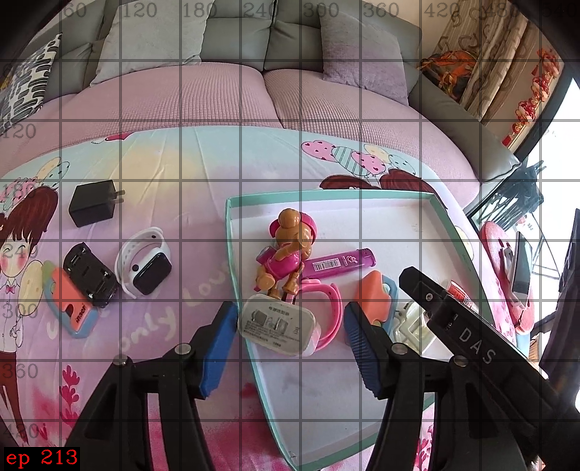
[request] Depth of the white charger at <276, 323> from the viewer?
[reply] 11.1 centimetres
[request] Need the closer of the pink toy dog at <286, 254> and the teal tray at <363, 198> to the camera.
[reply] The pink toy dog
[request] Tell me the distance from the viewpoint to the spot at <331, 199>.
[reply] 23.1 centimetres
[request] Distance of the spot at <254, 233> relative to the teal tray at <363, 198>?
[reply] 13.2 centimetres
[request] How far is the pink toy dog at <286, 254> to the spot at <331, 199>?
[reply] 10.3 centimetres
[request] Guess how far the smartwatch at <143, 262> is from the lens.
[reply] 14.4 centimetres
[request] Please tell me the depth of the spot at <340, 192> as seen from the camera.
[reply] 22.6 centimetres
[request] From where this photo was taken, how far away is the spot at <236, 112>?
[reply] 35.8 centimetres
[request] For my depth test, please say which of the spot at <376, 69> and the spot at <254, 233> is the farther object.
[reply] The spot at <376, 69>
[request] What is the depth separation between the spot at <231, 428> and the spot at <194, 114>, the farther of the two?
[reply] 20.3 centimetres
